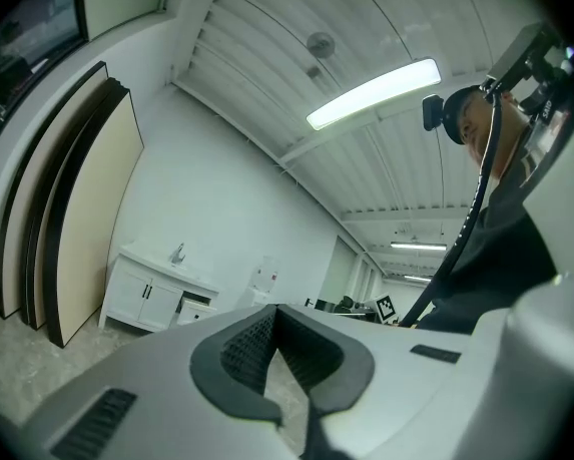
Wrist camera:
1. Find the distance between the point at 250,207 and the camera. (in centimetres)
The camera is 217 cm from the point at 250,207.
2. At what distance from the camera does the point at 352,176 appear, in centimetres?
I'd say 234 cm.
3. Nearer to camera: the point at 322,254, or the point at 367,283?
The point at 322,254 is in front.
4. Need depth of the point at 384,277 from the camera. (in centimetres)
I'd estimate 498 cm.
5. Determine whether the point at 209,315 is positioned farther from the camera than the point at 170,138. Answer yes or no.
No.
